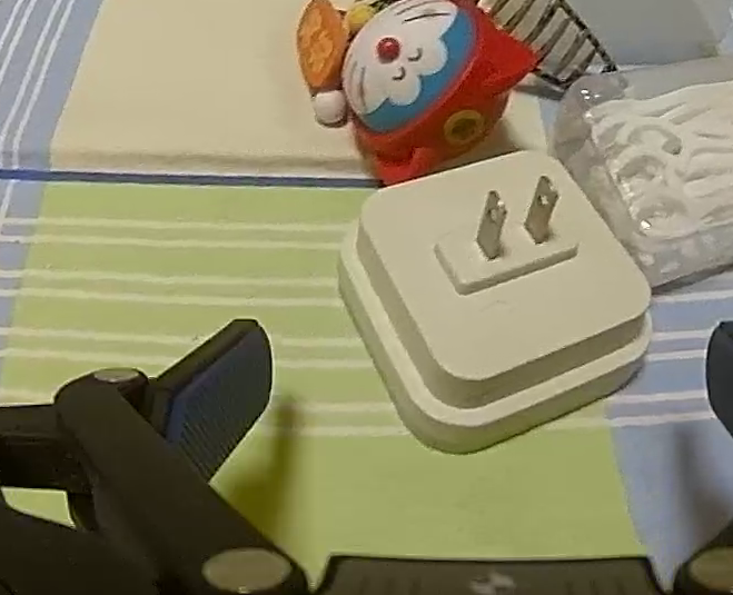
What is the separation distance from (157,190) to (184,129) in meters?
0.022

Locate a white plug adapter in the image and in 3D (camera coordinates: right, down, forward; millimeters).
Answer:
(497, 309), at (28, 3, 175)

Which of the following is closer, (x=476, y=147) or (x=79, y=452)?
(x=79, y=452)

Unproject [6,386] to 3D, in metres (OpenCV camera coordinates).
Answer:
(-0.086, 0.024, 0.186)

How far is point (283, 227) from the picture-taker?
0.709ft

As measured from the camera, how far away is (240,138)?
0.231 metres

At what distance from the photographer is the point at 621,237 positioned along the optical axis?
20.3 cm

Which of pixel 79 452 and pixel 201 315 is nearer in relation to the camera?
pixel 79 452

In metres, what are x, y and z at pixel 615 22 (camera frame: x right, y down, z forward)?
(0.077, -0.084, 0.239)

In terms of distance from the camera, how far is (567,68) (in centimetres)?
23.1

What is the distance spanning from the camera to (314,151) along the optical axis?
230mm

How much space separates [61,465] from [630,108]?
0.581 ft

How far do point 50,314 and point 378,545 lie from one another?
0.096 meters

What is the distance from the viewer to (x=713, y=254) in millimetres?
205

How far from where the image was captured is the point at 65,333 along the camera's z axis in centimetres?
19.5

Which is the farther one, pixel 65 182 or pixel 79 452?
pixel 65 182

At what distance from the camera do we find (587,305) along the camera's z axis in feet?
0.582

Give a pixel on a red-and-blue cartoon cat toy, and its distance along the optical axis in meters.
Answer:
[414, 81], 0.195 meters

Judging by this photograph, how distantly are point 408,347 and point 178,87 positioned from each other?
11.5cm
